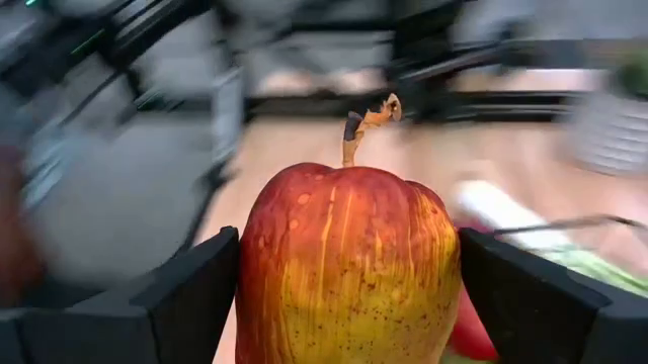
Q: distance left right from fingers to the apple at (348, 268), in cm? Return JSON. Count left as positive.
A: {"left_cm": 0.4}
